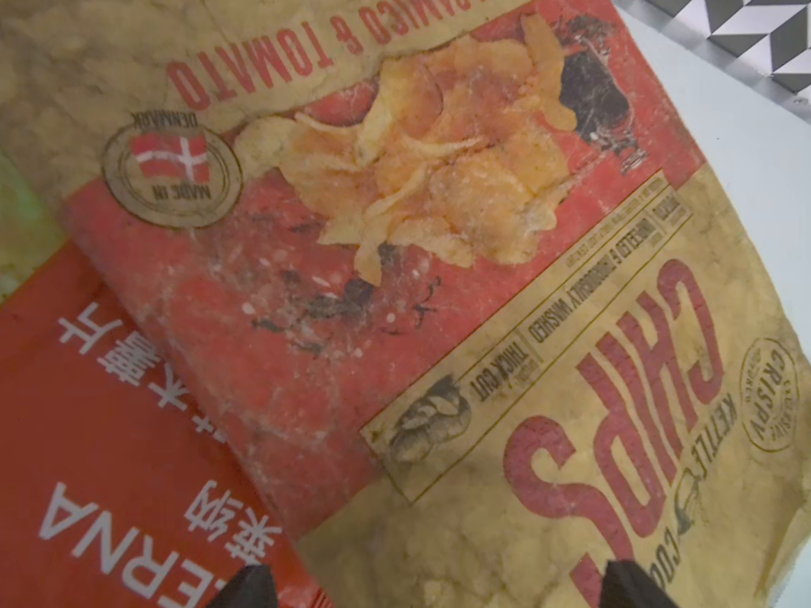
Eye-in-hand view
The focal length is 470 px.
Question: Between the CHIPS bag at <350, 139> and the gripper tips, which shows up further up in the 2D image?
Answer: the CHIPS bag at <350, 139>

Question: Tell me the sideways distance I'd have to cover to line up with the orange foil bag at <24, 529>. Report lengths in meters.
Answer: left: 0.087

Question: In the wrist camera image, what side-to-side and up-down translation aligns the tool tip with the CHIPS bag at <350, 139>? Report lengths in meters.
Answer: left: 0.015, up: 0.064

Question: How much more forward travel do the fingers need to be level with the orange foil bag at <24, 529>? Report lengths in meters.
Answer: 0.012

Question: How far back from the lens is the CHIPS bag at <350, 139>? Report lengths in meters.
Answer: 0.139

